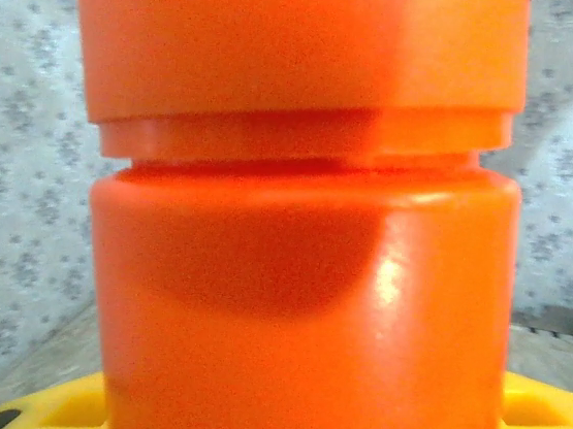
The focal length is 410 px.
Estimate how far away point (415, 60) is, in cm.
4.3
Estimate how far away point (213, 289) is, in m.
0.046
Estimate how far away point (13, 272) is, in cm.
51.0
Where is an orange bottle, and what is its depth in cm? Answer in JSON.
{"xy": [305, 234], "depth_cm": 4.4}
